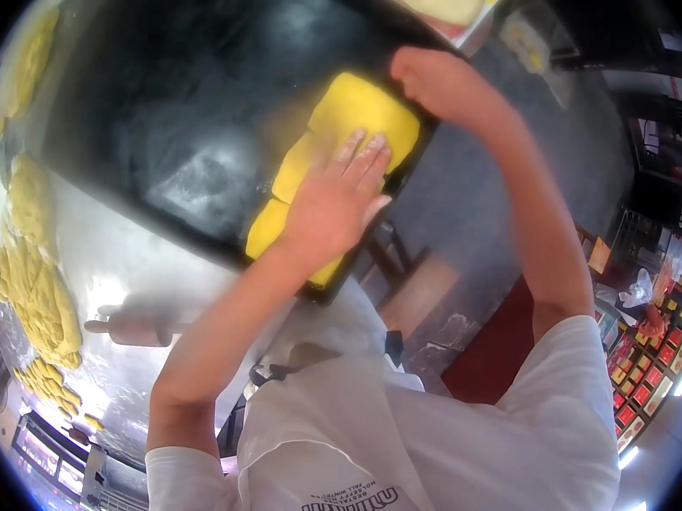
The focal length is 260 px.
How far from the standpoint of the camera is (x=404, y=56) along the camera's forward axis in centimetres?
22.2

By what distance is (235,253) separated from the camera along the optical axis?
35.3cm

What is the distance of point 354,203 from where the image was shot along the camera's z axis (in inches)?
11.68

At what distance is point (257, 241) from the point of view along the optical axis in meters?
0.34

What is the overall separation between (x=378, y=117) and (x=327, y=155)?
0.08 meters

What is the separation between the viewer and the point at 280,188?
323mm

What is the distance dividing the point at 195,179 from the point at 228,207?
0.06 meters

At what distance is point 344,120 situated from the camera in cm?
29.8

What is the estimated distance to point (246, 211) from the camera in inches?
13.04

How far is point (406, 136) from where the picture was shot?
0.32 metres

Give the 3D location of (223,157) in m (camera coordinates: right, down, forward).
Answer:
(-0.150, -0.124, 0.295)

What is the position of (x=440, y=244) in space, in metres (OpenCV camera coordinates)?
(0.640, -0.068, 1.605)

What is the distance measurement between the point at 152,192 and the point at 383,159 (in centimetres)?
32.5

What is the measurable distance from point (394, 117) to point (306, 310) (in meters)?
0.37

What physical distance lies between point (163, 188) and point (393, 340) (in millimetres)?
428

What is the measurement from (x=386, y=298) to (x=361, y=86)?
53.8cm

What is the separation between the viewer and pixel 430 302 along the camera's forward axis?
70.6cm

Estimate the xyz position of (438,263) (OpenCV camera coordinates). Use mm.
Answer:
(259, 22, 663)
